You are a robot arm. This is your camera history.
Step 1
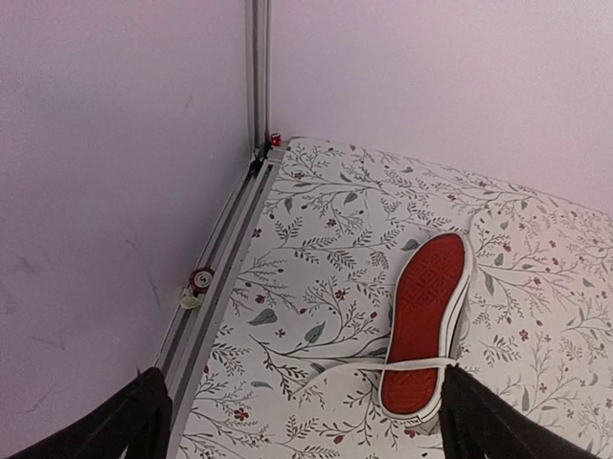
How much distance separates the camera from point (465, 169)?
56.7 cm
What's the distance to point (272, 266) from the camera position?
41.1 cm
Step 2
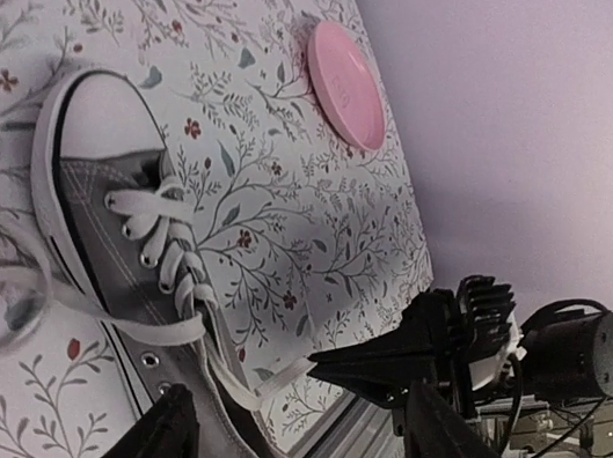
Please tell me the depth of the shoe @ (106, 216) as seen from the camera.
16.8 cm
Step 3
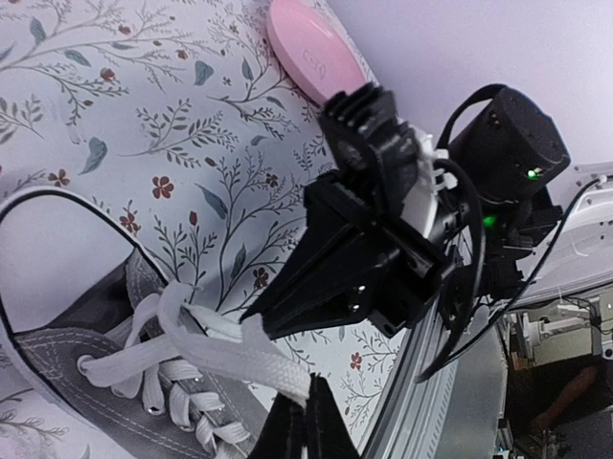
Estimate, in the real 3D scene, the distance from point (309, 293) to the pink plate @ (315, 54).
37.3 cm
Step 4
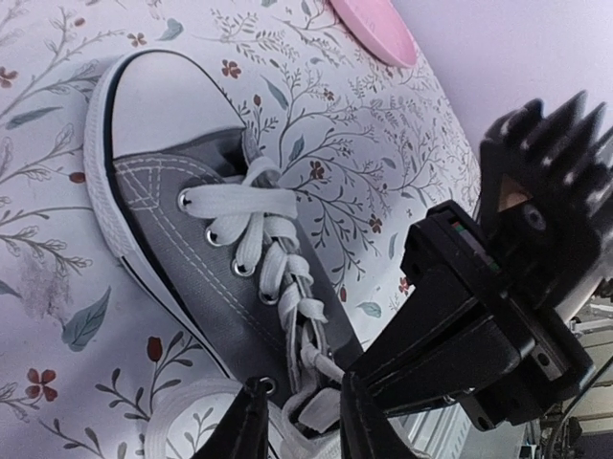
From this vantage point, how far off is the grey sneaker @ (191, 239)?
11.1 cm
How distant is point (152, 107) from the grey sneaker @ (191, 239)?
5.4 cm
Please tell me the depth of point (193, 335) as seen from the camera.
13.3 cm
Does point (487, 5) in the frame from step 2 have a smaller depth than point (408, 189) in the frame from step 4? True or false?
False
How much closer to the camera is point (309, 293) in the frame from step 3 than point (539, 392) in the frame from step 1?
14.4 cm
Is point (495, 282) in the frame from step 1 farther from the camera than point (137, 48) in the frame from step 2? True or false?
True
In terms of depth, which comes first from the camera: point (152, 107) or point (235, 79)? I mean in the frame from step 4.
Point (152, 107)
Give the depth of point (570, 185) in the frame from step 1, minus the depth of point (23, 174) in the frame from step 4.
41.5 cm
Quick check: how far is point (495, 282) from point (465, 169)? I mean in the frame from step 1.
24.8 cm
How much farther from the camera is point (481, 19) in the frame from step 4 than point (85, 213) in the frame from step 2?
34.1 cm
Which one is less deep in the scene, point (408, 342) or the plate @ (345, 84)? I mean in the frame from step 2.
Point (408, 342)
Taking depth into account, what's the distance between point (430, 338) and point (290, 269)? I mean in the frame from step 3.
34.7 cm
